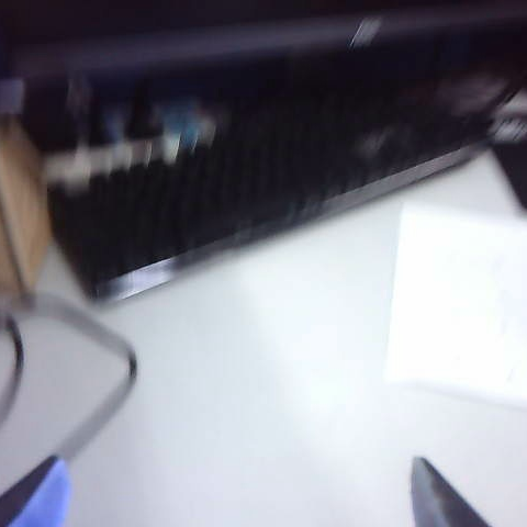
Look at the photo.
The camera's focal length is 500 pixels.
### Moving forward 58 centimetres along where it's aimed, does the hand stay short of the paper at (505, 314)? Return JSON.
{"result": false}

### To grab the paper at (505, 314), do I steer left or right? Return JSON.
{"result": "right"}

